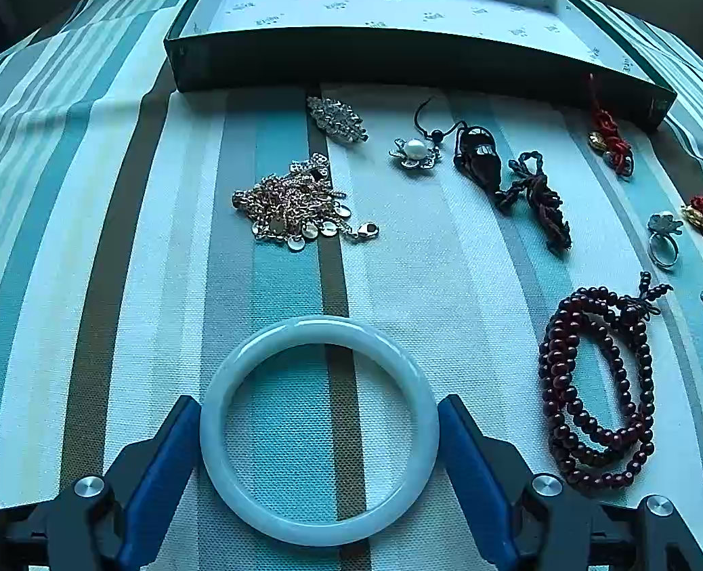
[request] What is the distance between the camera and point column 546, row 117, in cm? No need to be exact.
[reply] About 22 cm
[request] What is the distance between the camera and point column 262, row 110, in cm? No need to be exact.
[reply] About 20 cm
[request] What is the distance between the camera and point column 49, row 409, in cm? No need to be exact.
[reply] About 11 cm
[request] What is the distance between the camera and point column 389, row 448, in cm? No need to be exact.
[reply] About 12 cm
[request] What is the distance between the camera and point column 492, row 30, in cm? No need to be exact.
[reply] About 28 cm
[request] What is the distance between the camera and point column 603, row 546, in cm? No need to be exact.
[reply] About 6 cm
